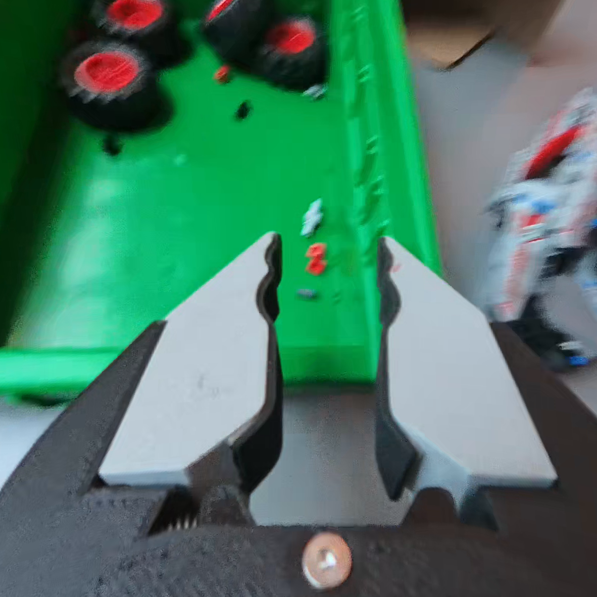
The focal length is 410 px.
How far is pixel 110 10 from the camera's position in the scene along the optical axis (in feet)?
0.86

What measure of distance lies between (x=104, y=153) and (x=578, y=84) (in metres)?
0.39

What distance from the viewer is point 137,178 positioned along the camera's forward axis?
25.0 centimetres

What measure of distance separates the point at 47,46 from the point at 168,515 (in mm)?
310

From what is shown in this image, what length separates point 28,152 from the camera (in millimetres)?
247

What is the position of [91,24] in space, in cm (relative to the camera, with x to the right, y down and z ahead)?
(-14.2, -19.2, 28.7)

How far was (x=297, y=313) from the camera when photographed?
22.6cm

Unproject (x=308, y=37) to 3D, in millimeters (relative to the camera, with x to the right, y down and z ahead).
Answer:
(9, -179, 269)

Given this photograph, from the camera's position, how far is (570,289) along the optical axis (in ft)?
0.71

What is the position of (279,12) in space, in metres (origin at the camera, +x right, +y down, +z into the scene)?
(-0.012, -0.206, 0.283)

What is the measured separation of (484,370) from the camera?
79 millimetres

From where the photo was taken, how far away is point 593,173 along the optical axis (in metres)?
0.20

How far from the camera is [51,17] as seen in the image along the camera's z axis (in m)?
0.27

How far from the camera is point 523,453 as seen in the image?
0.212ft

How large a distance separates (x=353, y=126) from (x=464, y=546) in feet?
0.70
